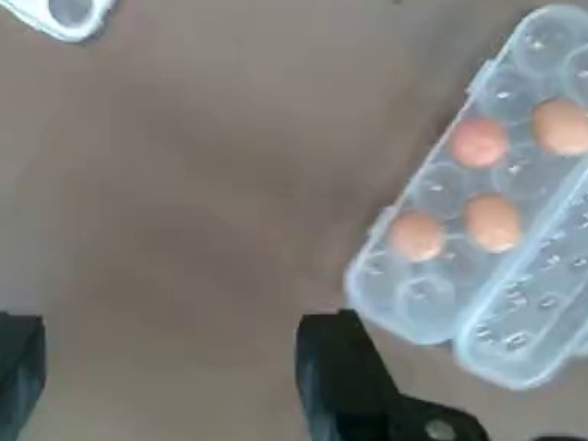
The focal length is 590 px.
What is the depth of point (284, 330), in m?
0.57
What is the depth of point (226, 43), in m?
0.51
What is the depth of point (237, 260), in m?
0.56
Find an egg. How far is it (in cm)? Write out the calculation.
Pixel: (494, 226)
Endpoints: (470, 199), (514, 244)
Span in the image = √((514 - 470)² + (244 - 199)²) = 63 px
Physical span ≈ 5.0 cm
Depth = focal length · physical span / span in the image = 590 · 5.0 / 63 = 46.8 cm
